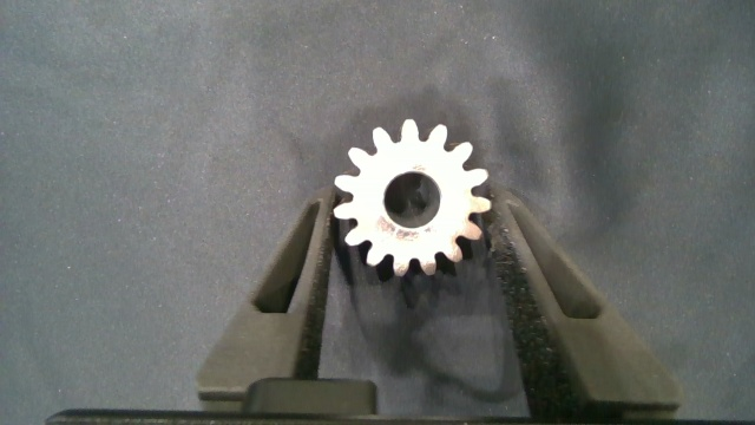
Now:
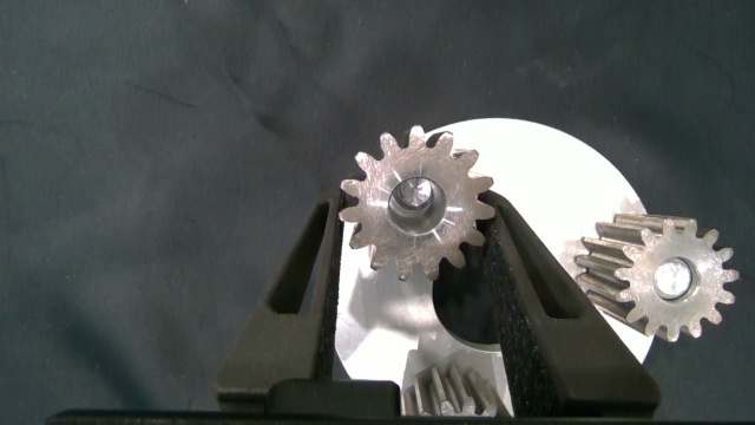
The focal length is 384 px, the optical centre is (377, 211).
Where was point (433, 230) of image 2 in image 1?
moved
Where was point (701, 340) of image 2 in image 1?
out of view
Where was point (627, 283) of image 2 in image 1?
out of view
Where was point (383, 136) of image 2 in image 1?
moved
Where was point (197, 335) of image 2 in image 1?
[614, 139]
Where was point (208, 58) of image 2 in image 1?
out of view
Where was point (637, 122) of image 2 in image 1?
out of view
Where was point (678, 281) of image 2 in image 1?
out of view
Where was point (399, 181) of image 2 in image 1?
moved
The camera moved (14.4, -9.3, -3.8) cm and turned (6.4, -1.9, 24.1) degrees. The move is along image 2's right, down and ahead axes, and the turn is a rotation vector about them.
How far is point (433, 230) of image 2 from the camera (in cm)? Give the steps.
In image 1: it moved, so can't triangulate
Estimated depth: about 10.4 cm
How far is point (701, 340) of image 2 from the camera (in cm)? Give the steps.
In image 1: out of view, so can't triangulate
Estimated depth: about 16.3 cm
